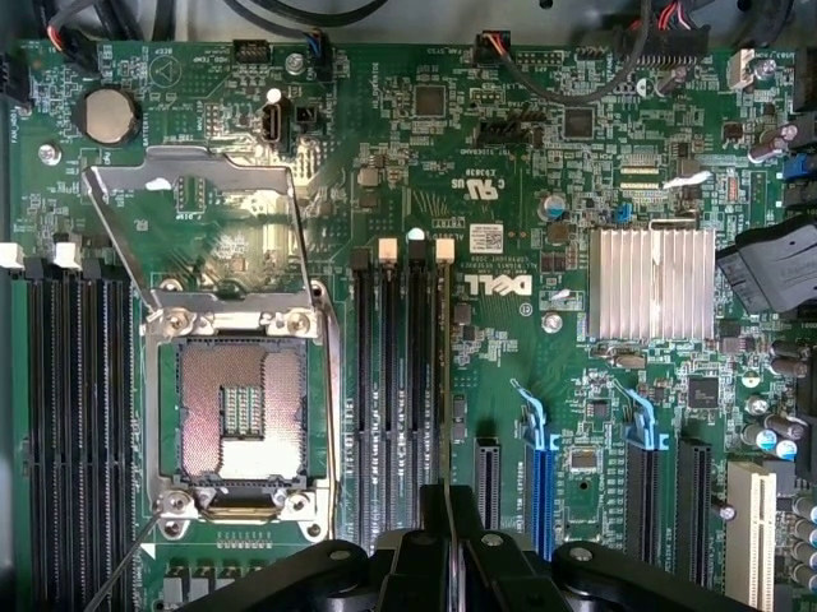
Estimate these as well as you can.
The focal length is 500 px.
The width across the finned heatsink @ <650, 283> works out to 4.5 cm.
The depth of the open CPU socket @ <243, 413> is 19.8 cm.
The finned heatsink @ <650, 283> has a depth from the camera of 18.9 cm.
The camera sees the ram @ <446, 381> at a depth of 19.6 cm.
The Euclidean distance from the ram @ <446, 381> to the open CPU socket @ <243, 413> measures 8.1 cm.
